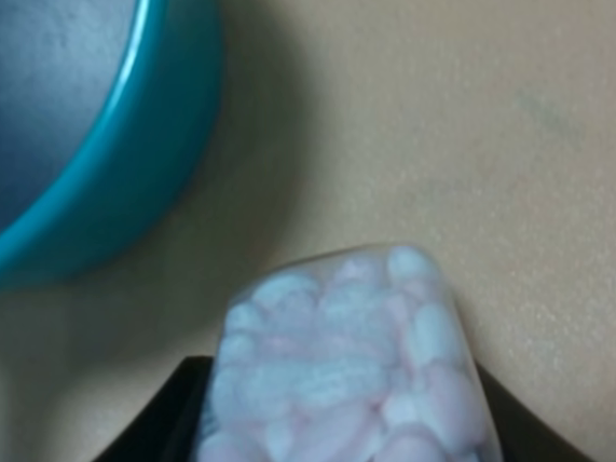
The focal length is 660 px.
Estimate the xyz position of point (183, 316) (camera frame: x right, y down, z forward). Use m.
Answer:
(-0.028, 0.019, 0.147)

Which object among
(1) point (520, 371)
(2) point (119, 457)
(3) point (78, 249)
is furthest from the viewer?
(1) point (520, 371)

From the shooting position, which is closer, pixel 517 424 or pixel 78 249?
pixel 517 424

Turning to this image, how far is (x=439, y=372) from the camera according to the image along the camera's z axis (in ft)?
0.308

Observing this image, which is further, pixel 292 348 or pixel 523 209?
pixel 523 209

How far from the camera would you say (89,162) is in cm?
9.1

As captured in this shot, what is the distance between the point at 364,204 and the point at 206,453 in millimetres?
70

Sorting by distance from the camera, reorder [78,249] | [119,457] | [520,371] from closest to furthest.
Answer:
[119,457], [78,249], [520,371]

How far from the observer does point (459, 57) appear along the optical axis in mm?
144

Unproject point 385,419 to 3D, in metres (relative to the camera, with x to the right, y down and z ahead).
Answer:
(0.011, 0.025, 0.089)

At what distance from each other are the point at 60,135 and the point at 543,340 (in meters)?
0.117

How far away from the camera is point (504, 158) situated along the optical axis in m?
0.143

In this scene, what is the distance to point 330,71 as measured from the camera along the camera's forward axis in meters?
0.146

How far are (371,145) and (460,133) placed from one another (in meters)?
0.019

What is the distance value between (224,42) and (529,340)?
9.3 cm

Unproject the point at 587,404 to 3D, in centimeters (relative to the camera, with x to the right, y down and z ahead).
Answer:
(6.0, 3.7, 14.2)

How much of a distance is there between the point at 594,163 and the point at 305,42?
0.068 meters

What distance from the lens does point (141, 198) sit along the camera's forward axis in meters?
0.122

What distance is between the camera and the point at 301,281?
0.111 m

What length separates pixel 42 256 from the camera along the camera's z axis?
9.8cm

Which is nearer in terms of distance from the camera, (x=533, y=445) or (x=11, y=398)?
(x=533, y=445)

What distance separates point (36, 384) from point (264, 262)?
0.190 feet

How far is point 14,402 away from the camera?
14.9cm
